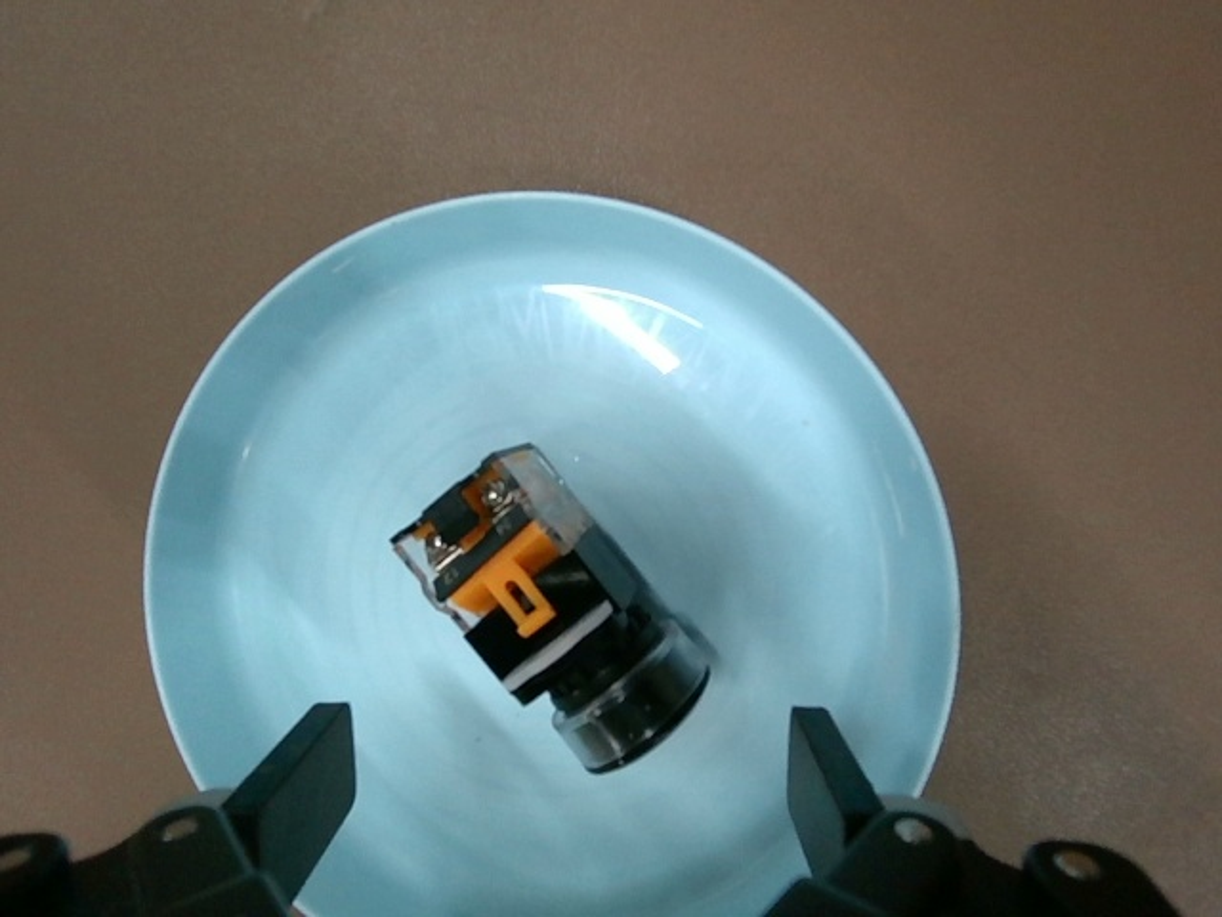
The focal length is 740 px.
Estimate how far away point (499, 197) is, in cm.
15.5
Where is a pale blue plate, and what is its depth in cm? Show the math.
Position in the image: (722, 428)
Opposite edges: (147, 554), (951, 554)
Apparent size = 951 − 147 = 804 px
Real size ≈ 18.1 cm
Distance = focal length × real size / apparent size = 740 × 18.1 / 804 = 16.7 cm
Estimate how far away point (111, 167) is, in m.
0.19
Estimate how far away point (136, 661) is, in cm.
19.9
